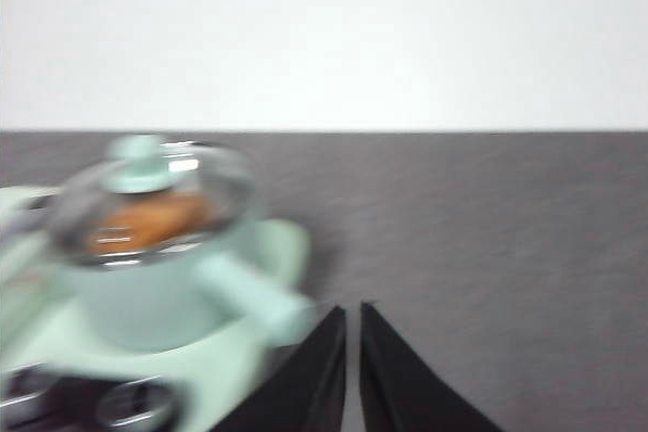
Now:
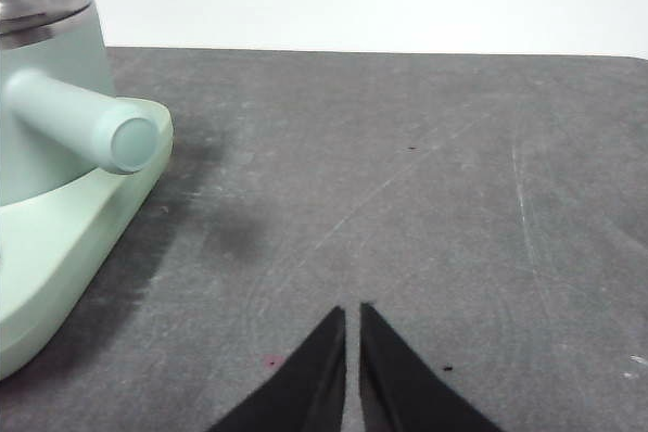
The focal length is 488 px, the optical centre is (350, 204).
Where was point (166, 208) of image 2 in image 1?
hidden
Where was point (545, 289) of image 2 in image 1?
[624, 424]
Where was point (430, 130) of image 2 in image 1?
[521, 233]
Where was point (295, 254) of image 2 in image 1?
hidden
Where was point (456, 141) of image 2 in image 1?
[546, 247]
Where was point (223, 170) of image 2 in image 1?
[341, 278]
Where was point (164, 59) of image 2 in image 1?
[283, 146]
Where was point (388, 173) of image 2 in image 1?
[482, 284]
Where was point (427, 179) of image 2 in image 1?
[518, 293]
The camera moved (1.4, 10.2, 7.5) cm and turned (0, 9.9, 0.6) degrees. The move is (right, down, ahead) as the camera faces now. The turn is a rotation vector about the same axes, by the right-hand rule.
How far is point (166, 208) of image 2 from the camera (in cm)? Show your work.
Same point in image 1: hidden, so can't triangulate
Estimated depth ≈ 35.9 cm
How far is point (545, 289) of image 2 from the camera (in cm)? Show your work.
Same point in image 1: (624, 424)
Lens distortion: small
Corrected for the turn = (624, 424) rotated by (0, -9.9, -0.6) degrees = (524, 405)
Disparity in y = 405 - 289 = 116 px
Pixels from centre = 405 - 204 = 201 px
Depth = (focal length · move down - pixels from centre · move ahead) / disparity = (488 · 10.2 - 201 · 7.5) / 116 = (4977.6 - 1507.5) / 116 = 3470.1 / 116 = 29.9 cm
